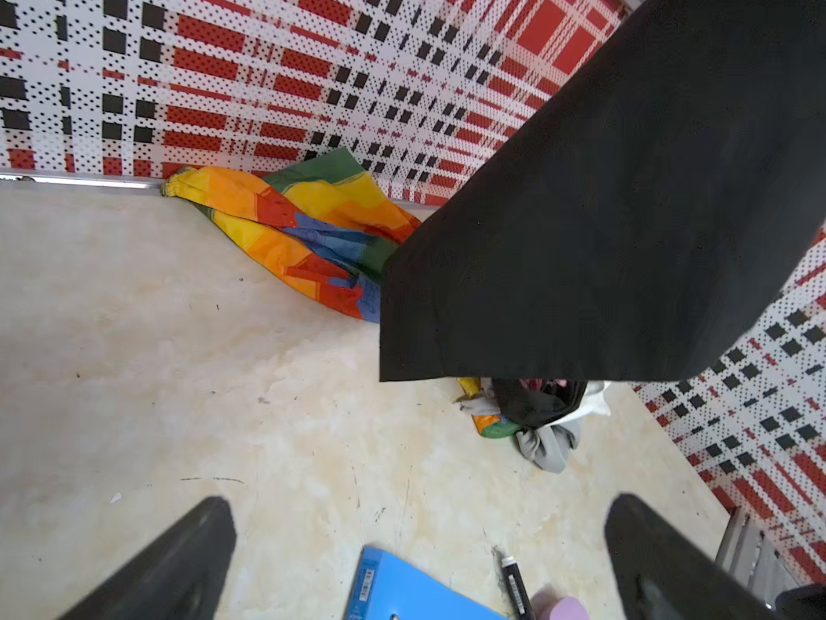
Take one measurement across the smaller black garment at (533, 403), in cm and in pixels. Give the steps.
Actual size ~ 9.2 cm
Endpoints: (497, 403), (579, 404)
Size in pixels = sqrt((579 - 497)**2 + (404 - 403)**2) = 82 px
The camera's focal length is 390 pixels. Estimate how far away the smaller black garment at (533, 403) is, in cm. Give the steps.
Depth = focal length * actual size / size in pixels = 390 * 9.2 / 82 = 43.8 cm
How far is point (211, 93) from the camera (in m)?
0.48
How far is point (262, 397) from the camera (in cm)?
38.6
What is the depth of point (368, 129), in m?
0.65
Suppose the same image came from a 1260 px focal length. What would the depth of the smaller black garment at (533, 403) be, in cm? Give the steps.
Depth = focal length * actual size / size in pixels = 1260 * 9.2 / 82 = 141.4 cm
